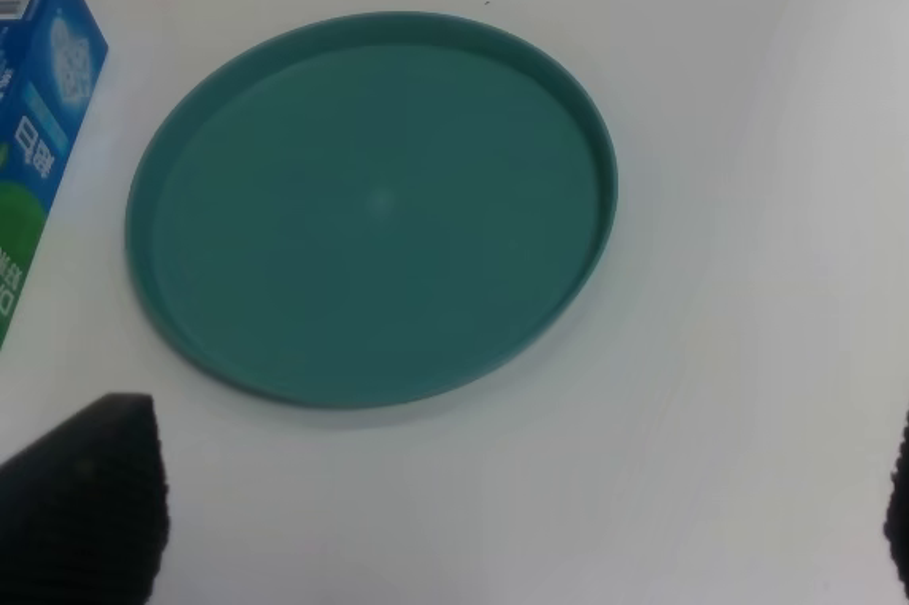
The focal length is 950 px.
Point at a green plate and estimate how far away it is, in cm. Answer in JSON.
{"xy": [372, 207], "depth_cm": 45.7}
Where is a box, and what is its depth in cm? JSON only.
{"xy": [51, 40], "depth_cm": 47.3}
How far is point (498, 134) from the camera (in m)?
0.48
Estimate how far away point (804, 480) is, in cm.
37.3
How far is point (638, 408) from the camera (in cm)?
39.4
